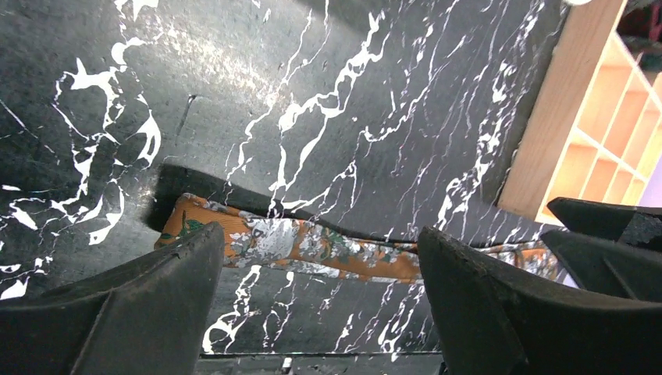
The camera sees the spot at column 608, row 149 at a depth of 0.518 m.
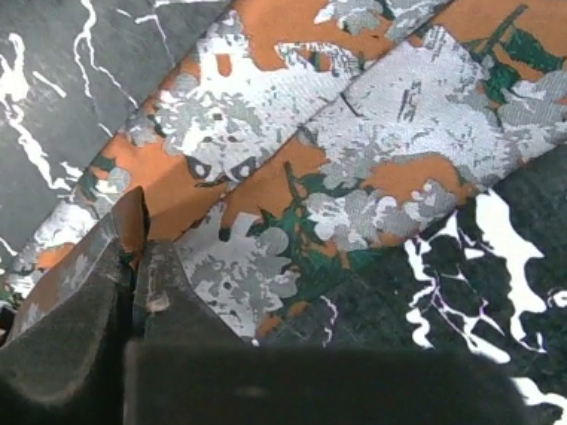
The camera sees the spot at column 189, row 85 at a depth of 0.169 m.
